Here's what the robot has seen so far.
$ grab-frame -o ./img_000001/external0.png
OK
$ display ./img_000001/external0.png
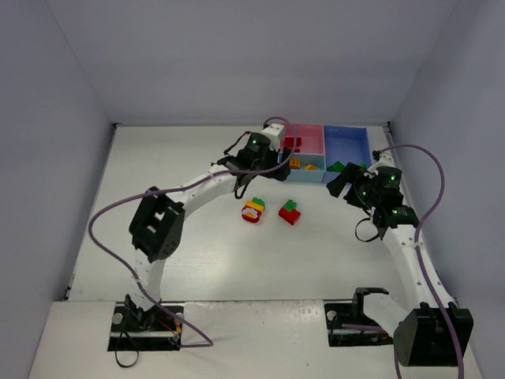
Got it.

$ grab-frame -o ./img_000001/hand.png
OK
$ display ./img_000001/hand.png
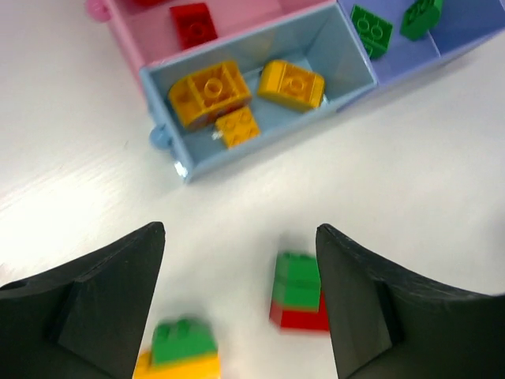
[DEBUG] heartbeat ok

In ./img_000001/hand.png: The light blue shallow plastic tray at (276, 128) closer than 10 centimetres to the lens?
No
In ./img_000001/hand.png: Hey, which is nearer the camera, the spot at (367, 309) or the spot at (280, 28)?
The spot at (367, 309)
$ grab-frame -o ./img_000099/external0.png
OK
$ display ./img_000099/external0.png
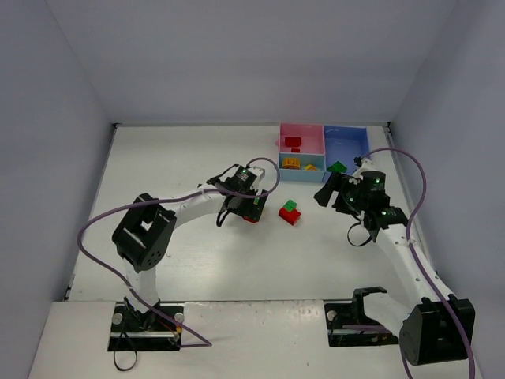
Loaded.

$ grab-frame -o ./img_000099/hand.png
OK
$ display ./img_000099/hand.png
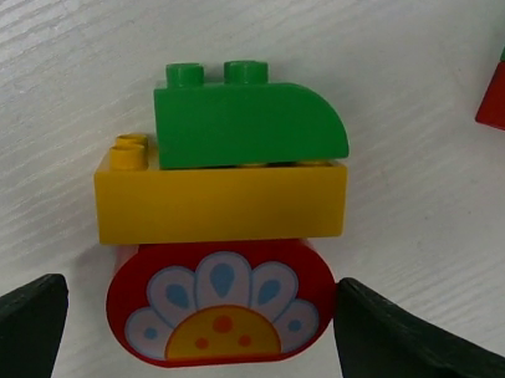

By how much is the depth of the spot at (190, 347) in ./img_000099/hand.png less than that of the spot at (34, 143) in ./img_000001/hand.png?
11.0 centimetres
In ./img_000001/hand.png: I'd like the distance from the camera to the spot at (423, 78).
34.3 centimetres
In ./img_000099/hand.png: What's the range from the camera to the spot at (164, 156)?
11.7 centimetres
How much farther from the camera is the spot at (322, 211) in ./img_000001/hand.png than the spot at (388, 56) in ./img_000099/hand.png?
14.6 centimetres
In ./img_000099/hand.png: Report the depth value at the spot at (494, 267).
17.8 centimetres
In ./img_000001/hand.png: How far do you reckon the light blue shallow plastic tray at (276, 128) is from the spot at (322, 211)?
11.3 centimetres
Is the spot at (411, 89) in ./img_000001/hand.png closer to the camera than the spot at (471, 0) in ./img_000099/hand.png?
No
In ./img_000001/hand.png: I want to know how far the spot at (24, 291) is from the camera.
6.6 centimetres
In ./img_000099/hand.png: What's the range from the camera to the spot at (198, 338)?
13.2 centimetres
